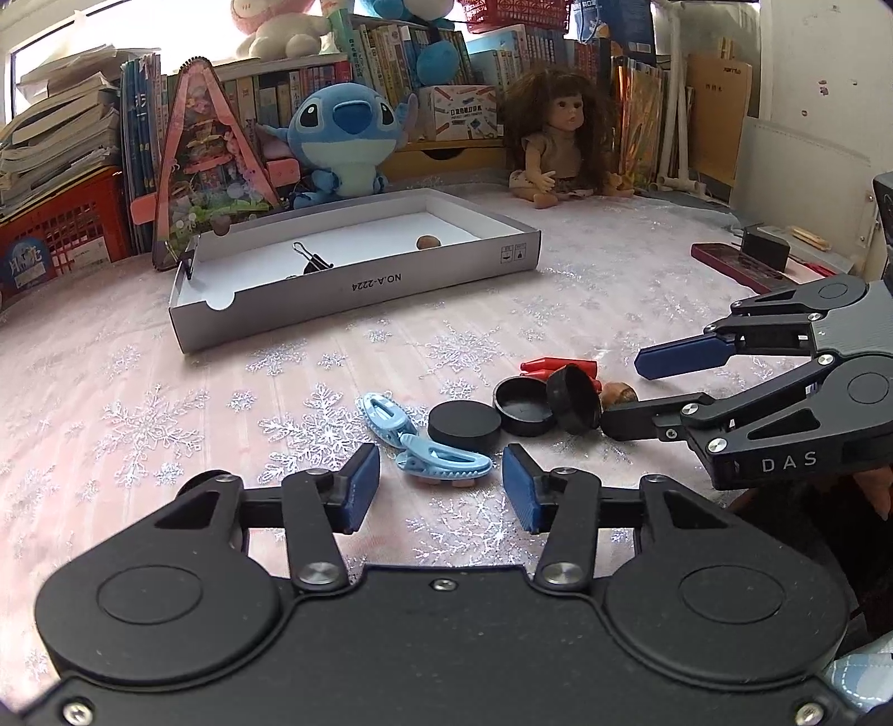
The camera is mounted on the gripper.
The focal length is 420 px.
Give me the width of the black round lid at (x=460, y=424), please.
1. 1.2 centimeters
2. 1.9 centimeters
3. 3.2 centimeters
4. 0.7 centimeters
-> 3
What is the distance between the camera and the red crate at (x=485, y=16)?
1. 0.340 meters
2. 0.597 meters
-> 2
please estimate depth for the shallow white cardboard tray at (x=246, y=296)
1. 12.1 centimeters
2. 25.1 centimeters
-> 2
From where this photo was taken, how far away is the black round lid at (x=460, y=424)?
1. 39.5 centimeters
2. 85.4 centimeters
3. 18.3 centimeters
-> 3
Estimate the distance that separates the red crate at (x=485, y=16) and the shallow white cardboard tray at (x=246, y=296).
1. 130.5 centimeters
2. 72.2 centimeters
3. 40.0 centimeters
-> 2
